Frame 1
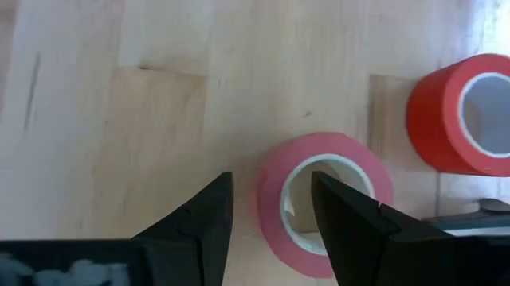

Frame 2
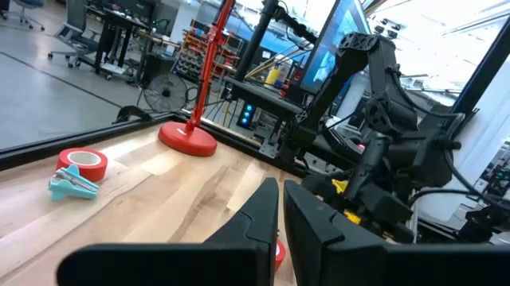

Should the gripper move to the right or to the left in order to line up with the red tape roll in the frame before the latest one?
Right.
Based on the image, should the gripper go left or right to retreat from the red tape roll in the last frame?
Right.
